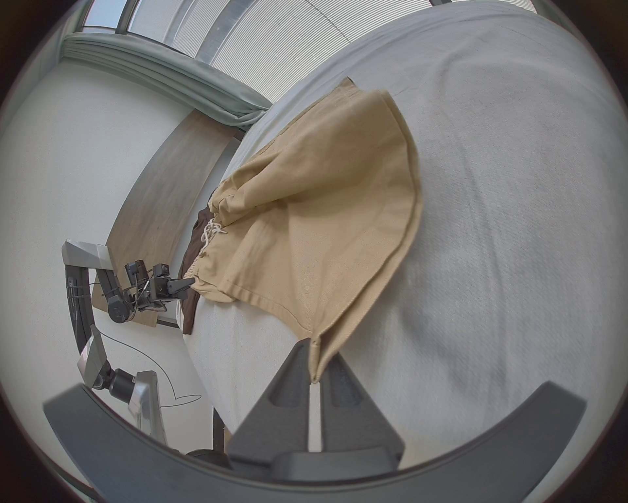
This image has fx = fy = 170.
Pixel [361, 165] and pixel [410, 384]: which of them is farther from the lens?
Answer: Pixel [361, 165].
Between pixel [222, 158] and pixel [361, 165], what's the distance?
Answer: ~1284 mm.
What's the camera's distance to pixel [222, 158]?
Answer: ~1021 mm.
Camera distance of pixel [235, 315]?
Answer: ~223 mm.
